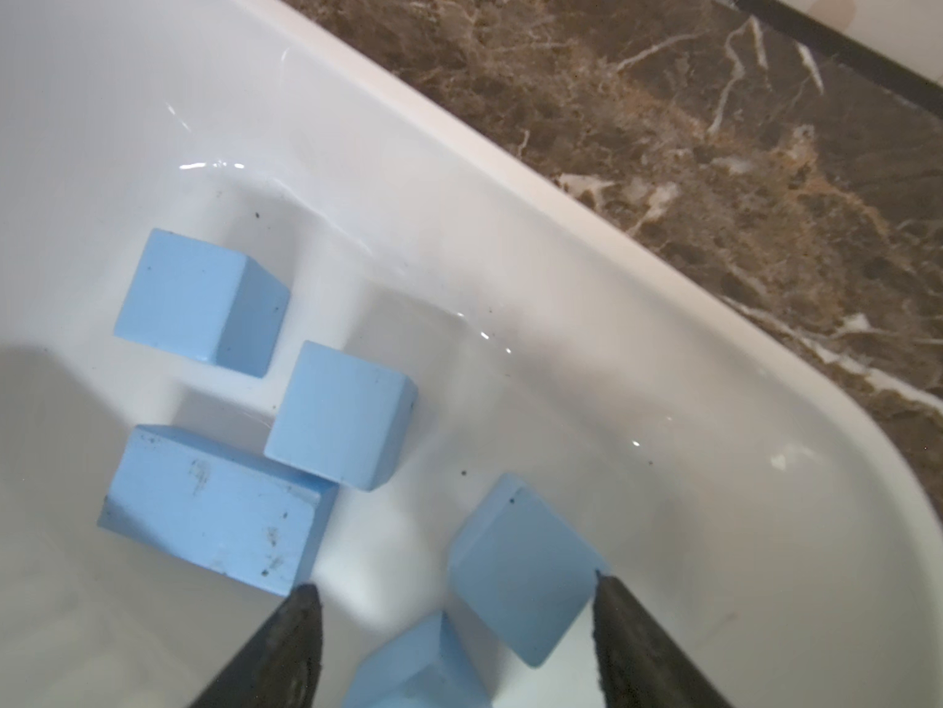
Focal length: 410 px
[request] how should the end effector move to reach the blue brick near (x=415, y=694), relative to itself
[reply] 0.4 inches to the left, 0.9 inches down, 0.3 inches back.
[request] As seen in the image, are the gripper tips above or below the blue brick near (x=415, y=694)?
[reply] Above.
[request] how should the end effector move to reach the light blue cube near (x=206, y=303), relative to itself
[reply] 2.7 inches to the left, 2.0 inches up, 1.8 inches forward.
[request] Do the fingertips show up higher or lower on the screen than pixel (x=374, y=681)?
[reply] Higher.
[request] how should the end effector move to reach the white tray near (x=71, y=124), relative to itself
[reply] 4.8 inches to the left, 3.7 inches up, 3.3 inches forward.
